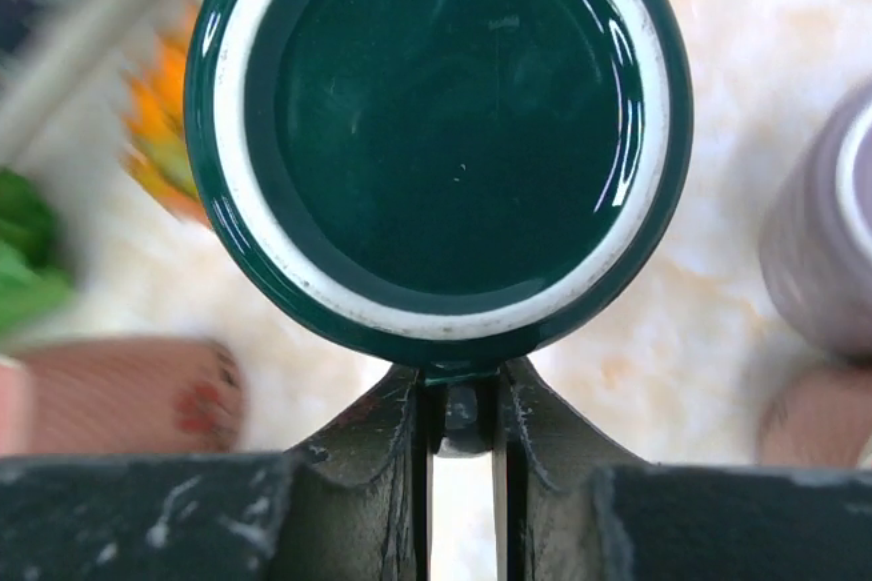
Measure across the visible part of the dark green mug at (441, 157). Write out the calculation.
Actual size ≈ 8.1 cm
Edge pixels: (191, 157), (688, 157)
Size in pixels = 688 − 191 = 497 px
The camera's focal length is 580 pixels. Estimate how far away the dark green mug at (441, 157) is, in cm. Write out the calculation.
Distance = focal length × actual size ÷ size in pixels = 580 × 8.1 ÷ 497 = 9.5 cm
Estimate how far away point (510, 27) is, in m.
0.10
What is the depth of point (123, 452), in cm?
25.6
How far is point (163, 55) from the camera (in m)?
0.24
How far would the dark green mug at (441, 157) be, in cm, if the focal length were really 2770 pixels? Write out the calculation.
Distance = focal length × actual size ÷ size in pixels = 2770 × 8.1 ÷ 497 = 45.1 cm
